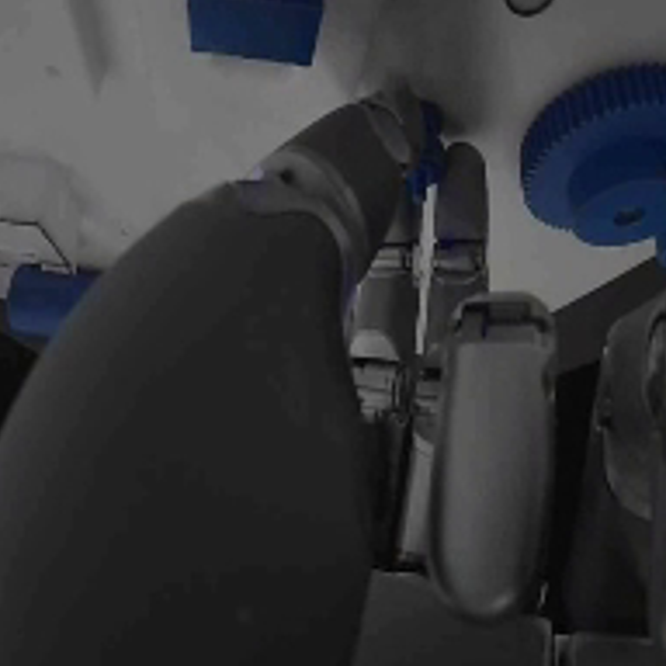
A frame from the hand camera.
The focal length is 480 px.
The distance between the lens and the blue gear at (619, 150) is 110 mm.
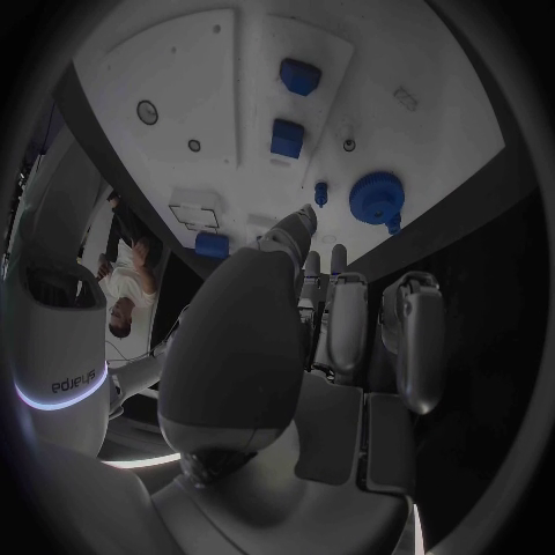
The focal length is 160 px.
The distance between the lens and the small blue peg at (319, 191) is 152 mm.
